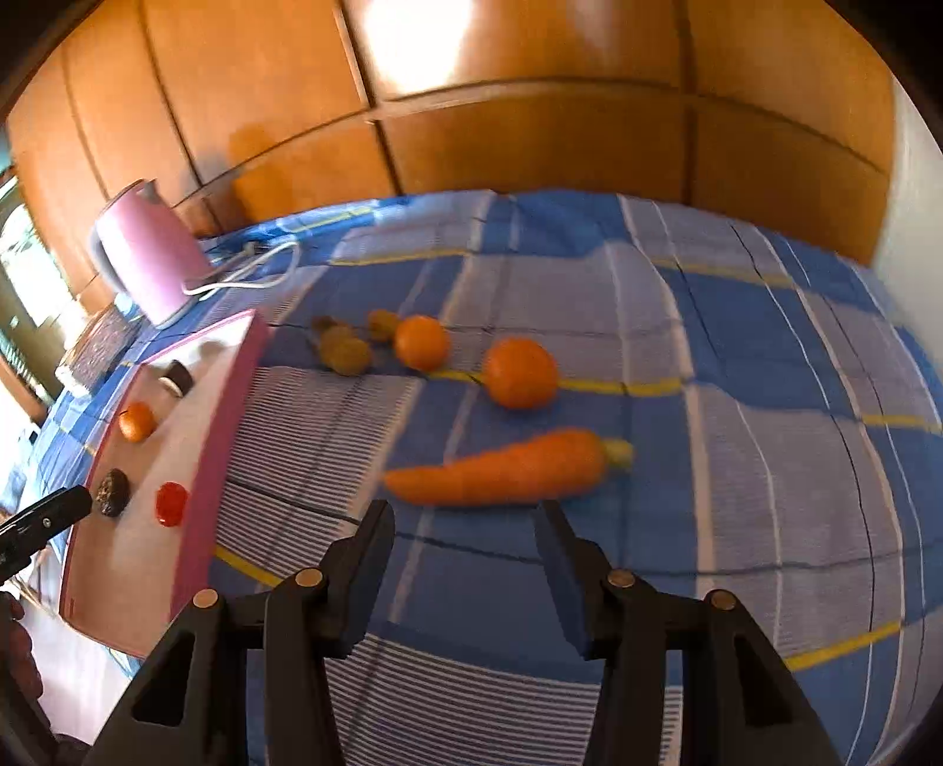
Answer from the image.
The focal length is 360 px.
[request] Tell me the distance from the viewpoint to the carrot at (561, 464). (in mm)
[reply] 152
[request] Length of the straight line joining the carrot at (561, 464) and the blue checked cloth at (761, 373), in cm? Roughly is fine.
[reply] 17
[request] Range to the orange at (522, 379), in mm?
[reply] 188
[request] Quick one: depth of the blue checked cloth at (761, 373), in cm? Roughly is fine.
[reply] 19
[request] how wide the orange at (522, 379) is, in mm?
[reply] 41
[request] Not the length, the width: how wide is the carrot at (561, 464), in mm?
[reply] 26
